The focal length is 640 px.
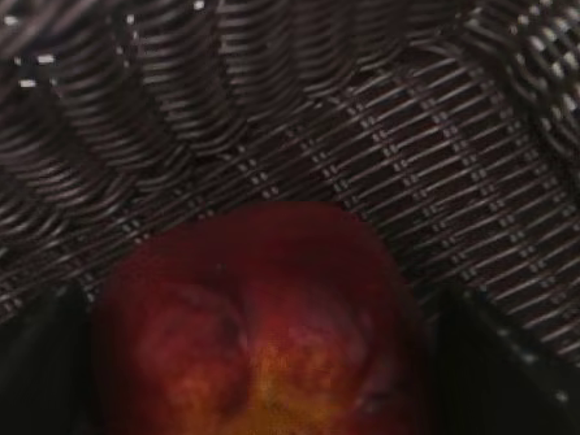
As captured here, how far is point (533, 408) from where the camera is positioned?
87 mm

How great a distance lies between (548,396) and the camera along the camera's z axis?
0.085 m

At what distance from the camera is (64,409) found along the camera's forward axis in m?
0.108

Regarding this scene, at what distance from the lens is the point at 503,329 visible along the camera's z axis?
0.103 metres

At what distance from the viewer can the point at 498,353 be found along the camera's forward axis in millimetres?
97

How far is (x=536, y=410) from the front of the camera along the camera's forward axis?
0.286 ft

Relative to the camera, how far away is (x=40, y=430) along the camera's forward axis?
0.099 meters

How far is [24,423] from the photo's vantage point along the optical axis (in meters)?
0.093

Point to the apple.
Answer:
(259, 356)
